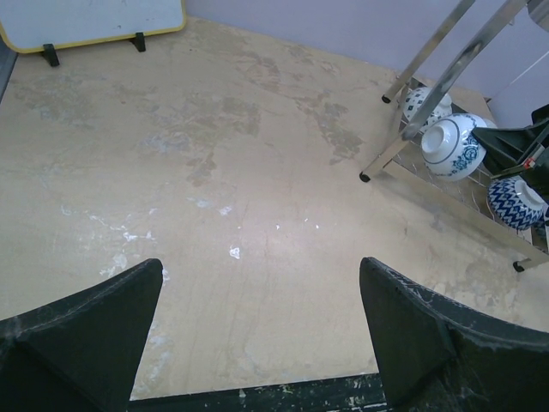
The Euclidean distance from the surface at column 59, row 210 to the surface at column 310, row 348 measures 38.8 cm.
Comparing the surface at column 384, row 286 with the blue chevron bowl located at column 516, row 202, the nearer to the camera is the surface at column 384, row 286.
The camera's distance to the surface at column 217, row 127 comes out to 58.8 cm.
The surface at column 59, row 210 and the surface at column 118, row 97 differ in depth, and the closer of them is the surface at column 59, row 210.
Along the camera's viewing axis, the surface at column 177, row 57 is 62.9 cm out.
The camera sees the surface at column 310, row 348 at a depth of 47.0 cm.
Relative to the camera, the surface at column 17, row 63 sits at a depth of 51.0 cm.
